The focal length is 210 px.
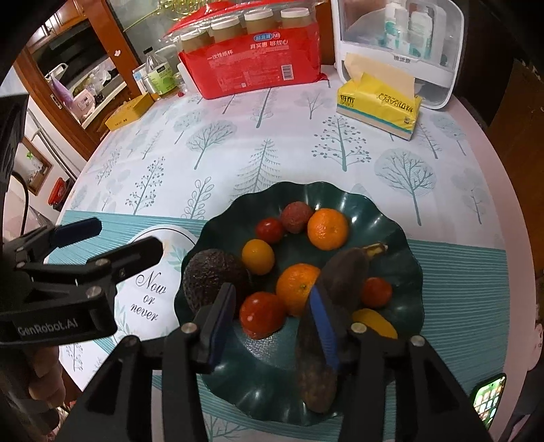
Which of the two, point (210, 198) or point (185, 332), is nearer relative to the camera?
point (185, 332)

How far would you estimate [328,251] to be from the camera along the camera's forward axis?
0.659 feet

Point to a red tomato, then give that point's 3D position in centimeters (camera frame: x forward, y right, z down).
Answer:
(262, 315), at (14.2, -0.8, 5.8)

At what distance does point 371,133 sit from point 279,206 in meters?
0.197

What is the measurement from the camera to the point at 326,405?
11.7 centimetres

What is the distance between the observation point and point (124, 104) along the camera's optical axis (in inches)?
19.31

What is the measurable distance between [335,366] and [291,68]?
0.469 m

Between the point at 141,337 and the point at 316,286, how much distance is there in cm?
23.3

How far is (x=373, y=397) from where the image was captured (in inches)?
1.65

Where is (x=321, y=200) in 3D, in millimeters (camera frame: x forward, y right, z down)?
(211, 51, -35)

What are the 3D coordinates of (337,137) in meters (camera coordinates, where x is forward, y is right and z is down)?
(0.275, 0.095, -0.143)

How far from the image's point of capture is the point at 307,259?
0.202 meters

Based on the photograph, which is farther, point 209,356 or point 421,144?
point 421,144

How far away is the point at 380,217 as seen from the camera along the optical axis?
0.614ft

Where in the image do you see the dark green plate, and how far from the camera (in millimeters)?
[401,238], 173 millimeters

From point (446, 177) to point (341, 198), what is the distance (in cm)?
18.6

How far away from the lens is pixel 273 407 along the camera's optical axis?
134 millimetres

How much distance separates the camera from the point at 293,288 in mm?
160

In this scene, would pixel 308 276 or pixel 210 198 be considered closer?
pixel 308 276
